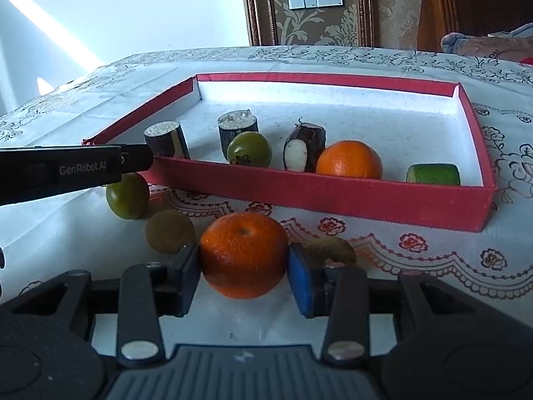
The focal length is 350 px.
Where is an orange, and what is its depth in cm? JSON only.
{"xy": [244, 254], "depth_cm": 13.0}
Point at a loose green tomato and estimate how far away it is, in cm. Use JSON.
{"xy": [129, 195], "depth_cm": 23.7}
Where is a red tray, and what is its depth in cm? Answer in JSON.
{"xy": [324, 195], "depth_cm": 21.4}
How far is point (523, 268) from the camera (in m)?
0.146
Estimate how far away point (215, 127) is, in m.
0.369
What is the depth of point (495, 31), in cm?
104.1
